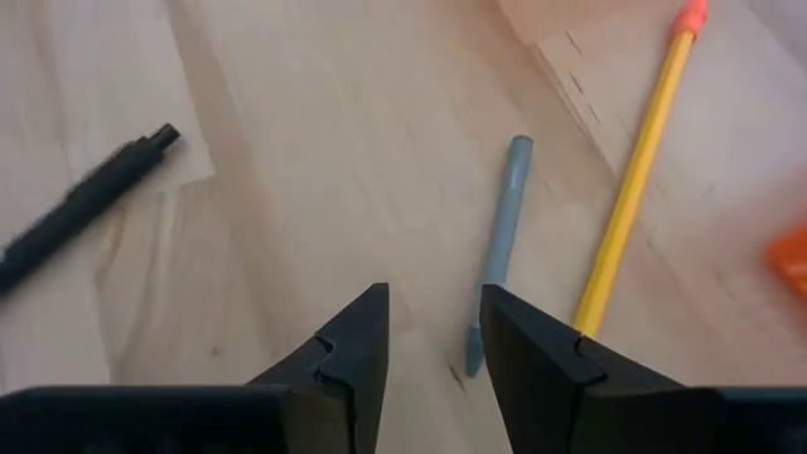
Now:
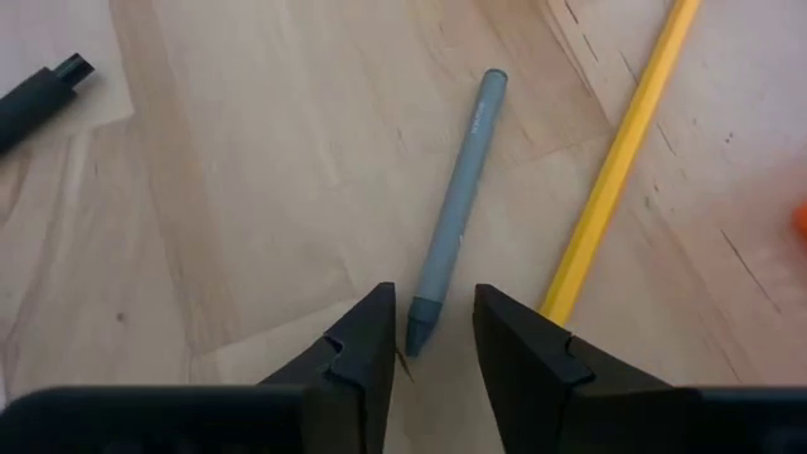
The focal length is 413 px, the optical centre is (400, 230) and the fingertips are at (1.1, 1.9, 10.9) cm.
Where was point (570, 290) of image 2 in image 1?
[595, 314]
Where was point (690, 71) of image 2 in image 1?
[676, 132]
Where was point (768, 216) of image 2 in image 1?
[744, 251]
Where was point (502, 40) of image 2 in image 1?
[522, 111]
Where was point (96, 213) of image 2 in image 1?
[187, 260]
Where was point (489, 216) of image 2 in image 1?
[525, 256]
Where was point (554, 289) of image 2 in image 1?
[581, 315]
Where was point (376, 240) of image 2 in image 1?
[430, 280]
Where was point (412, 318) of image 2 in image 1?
[467, 345]
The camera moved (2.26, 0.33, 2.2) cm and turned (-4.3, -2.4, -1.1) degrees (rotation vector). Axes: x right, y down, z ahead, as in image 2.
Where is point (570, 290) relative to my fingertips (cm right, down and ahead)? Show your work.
Same point in image 1: (595, 314)
Lens distortion: small
Corrected for the turn = (595, 314) rotated by (4.3, 2.4, 1.1) degrees = (613, 287)
Shift in x = 613 - 570 = 43 px
Pixels from centre = 613 - 400 = 213 px
Depth = (focal length * move right - pixels from centre * move ahead) / shift = (413 * 2.26 - 213 * 2.2) / 43 = (933.38 - 468.6) / 43 = 464.78 / 43 = 10.8 cm
Right of the camera = (x - centre x) * depth / focal length = (570 - 400) * 10.8 / 413 = 4.4 cm
Down from the camera = (y - centre y) * depth / focal length = (290 - 230) * 10.8 / 413 = 1.6 cm
From the fingertips = (right, down, depth) - fingertips = (4.4, 1.6, 10.8) - (1.1, 1.9, 10.9) = (3.3, -0.3, -0.1) cm
Would closing now pinch that exact spot? maybe
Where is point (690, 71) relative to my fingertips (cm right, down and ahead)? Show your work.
Same point in image 1: (676, 132)
Lens distortion: small
Corrected for the turn = (676, 132) rotated by (4.3, 2.4, 1.1) degrees = (710, 101)
Shift in y = 101 - 71 = 30 px
Pixels from centre = 101 - 230 = -129 px
Depth = (focal length * move down - pixels from centre * move ahead) / shift = (413 * 0.33 - (-129) * 2.2) / 30 = (136.29 - (-283.8)) / 30 = 420.09 / 30 = 14.0 cm
Right of the camera ~ 10.0 cm
Down from the camera ~ -5.5 cm
From the fingertips = (right, down, depth) - fingertips = (10.0, -5.5, 14.0) - (1.1, 1.9, 10.9) = (8.9, -7.4, 3.1) cm
Would closing now pinch that exact spot? no
